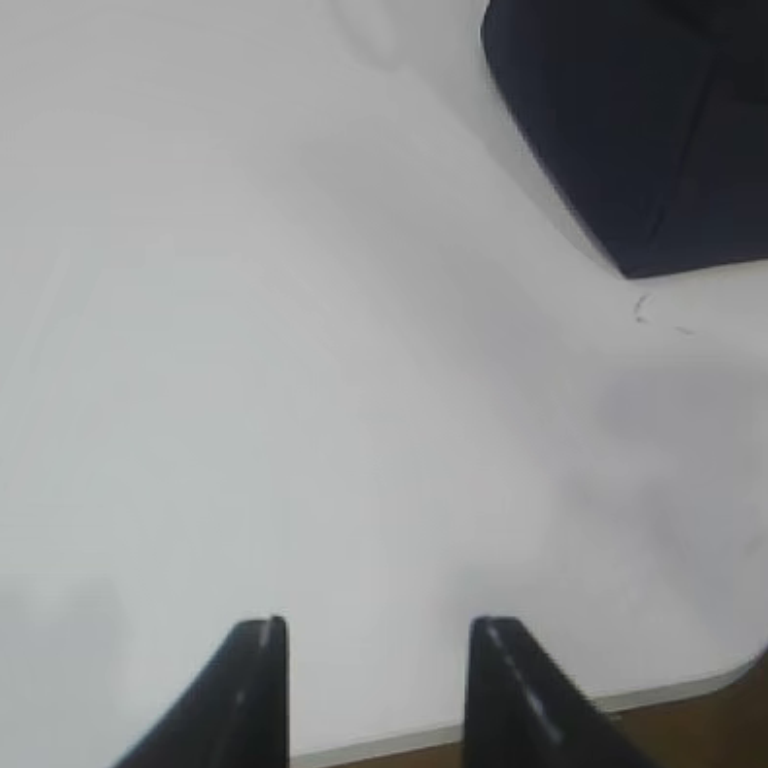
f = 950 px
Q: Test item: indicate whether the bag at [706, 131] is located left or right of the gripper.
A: right
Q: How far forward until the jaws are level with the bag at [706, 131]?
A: 13.3 inches
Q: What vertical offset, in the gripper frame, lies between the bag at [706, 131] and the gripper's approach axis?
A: up by 1.8 inches
